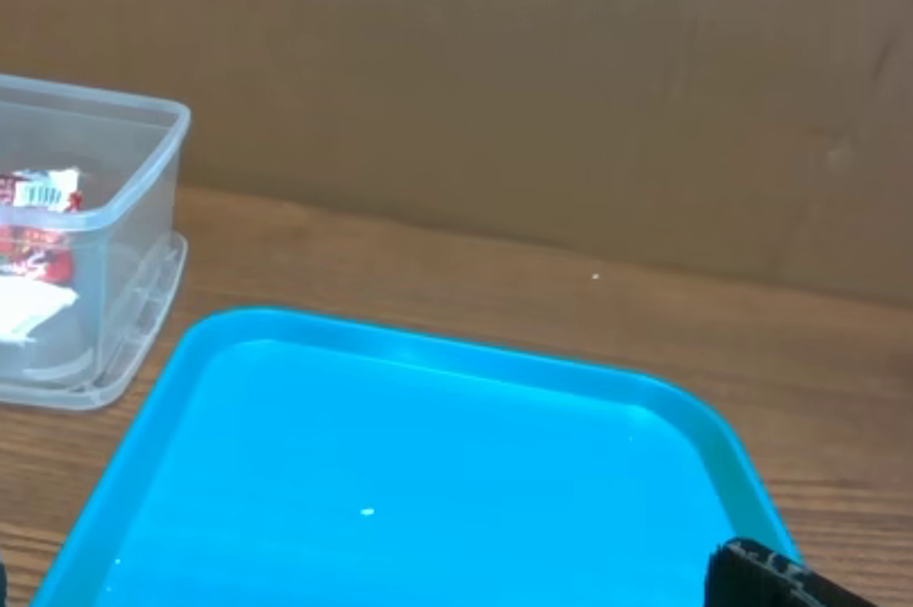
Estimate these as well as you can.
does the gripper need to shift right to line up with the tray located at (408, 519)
yes
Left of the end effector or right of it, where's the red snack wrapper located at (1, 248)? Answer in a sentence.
Measured against the claw, the red snack wrapper located at (1, 248) lies left.
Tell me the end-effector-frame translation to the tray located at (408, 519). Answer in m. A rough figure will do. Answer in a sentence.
The fingertips will meet the tray located at (408, 519) after a gripper-frame move of 0.02 metres to the right, 0.16 metres down and 0.18 metres forward.
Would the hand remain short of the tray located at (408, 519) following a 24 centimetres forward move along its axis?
no
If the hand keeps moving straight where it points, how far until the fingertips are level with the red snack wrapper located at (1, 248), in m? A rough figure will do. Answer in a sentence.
Projected onto the approach axis, the distance from the fingertips to the red snack wrapper located at (1, 248) comes to 0.23 metres.
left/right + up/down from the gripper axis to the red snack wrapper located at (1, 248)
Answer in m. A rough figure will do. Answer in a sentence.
The in-plane displacement from the gripper axis to the red snack wrapper located at (1, 248) amounts to 0.16 metres to the left and 0.05 metres down.
